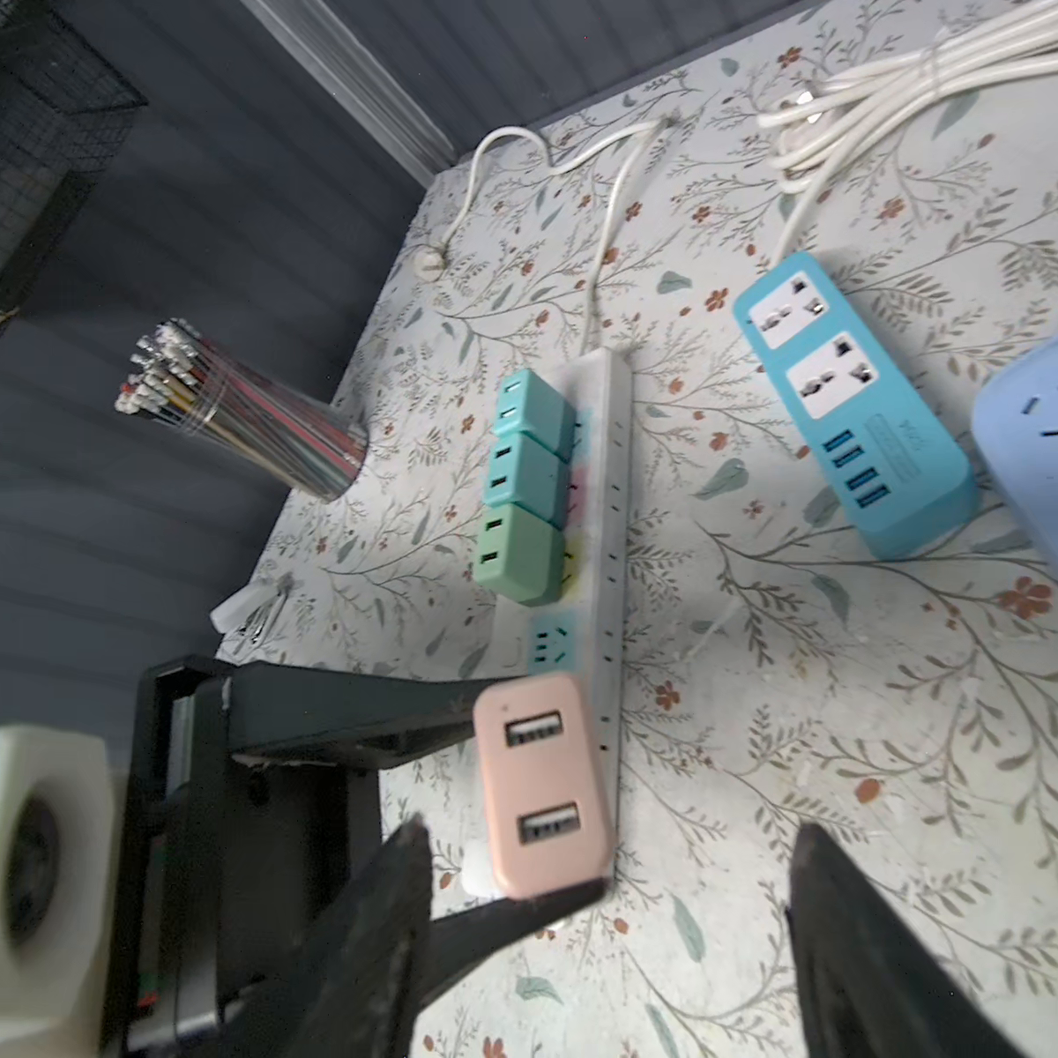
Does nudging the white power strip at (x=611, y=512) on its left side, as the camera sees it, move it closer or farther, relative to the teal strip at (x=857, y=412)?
closer
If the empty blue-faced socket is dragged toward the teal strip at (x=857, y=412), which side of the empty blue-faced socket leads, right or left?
right
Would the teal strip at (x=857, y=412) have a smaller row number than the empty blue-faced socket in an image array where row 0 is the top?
yes
